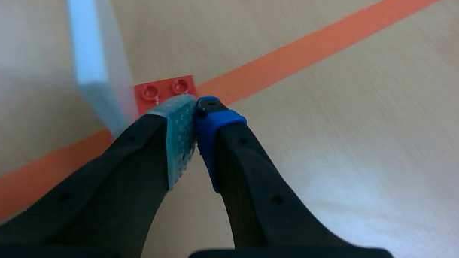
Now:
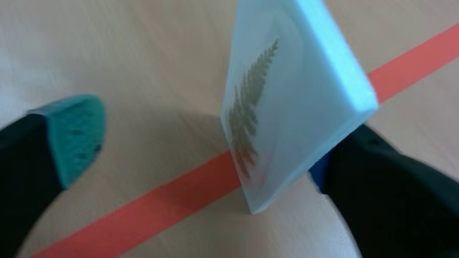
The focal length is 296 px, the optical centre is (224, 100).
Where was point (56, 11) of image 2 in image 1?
out of view
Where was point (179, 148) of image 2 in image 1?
[87, 118]
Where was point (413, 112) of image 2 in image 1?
[319, 92]
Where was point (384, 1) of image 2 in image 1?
out of view
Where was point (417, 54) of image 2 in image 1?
[335, 36]
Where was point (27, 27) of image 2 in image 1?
out of view
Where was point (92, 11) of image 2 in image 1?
out of view
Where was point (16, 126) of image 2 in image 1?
on the gripper
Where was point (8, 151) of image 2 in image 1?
on the gripper
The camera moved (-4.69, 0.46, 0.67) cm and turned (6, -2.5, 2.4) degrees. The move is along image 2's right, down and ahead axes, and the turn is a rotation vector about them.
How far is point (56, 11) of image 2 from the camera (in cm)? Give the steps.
Match in image 1: out of view, so can't triangulate
Estimated depth: about 21.9 cm
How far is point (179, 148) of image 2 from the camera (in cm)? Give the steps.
Match in image 1: (87, 118)
Lens distortion: small
Without the rotation = (87, 118) rotated by (-6, 2.5, -2.4) degrees = (102, 154)
Shift in x = 102 - 179 = -77 px
Pixels from centre = 102 - 224 = -122 px
Depth = (focal length * move right - pixels from centre * move ahead) / shift = (296 * (-4.69) - (-122) * 0.67) / (-77) = (-1388.24 - (-81.74)) / (-77) = -1306.5 / (-77) = 17.0 cm
